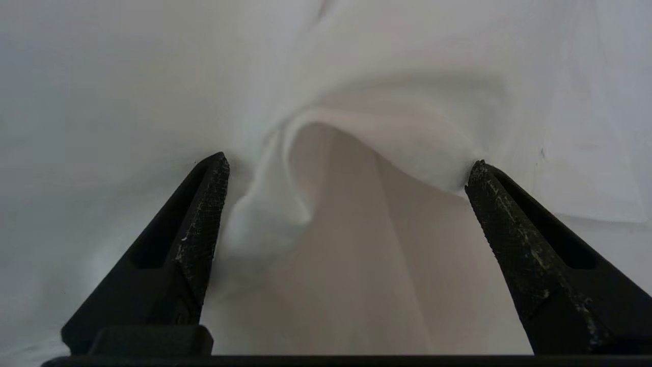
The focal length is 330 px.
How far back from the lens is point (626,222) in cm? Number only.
15

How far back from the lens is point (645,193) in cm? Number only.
15

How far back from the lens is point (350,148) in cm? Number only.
14

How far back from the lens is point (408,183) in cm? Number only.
14

